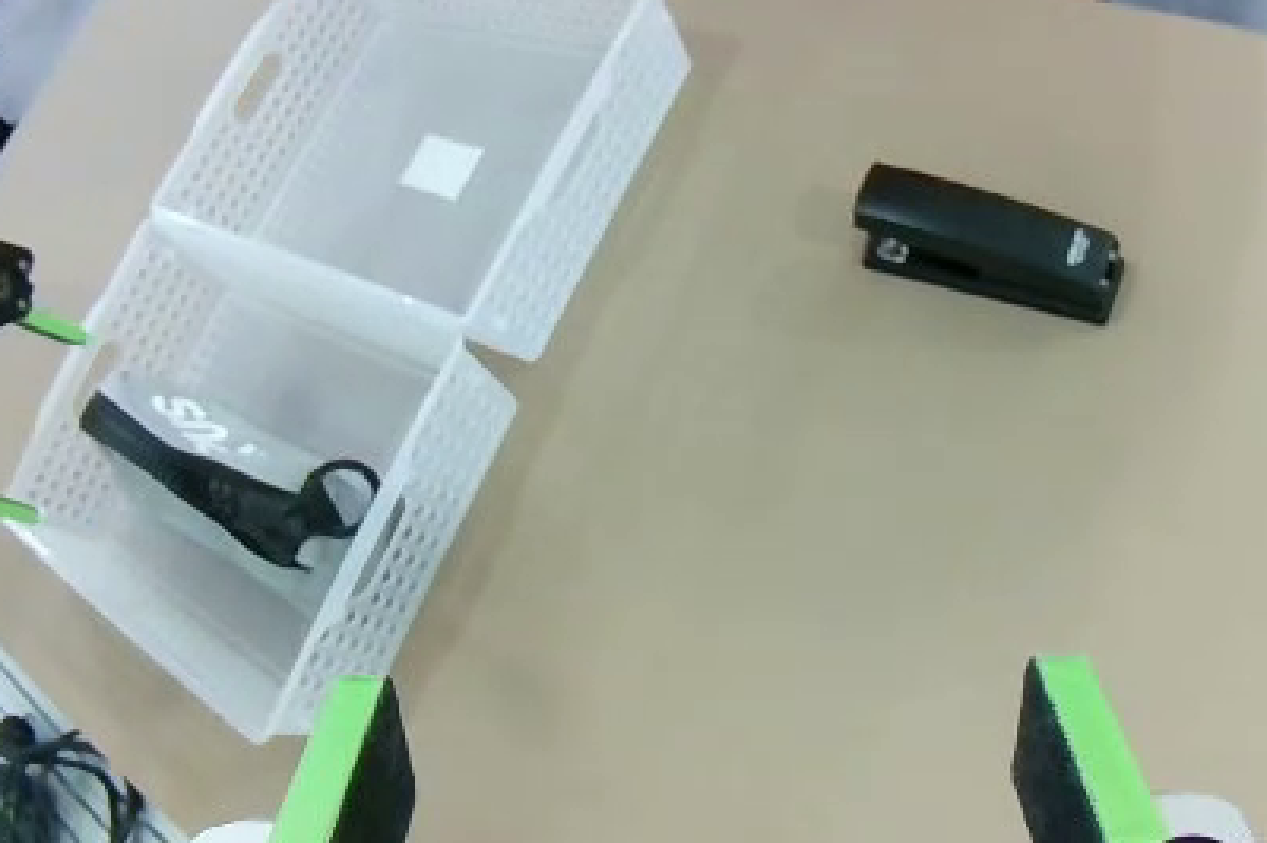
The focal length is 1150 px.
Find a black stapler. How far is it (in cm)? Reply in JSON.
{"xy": [935, 232], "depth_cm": 47.6}
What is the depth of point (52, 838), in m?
0.775
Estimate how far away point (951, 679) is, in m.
0.449
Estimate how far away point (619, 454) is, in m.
0.551
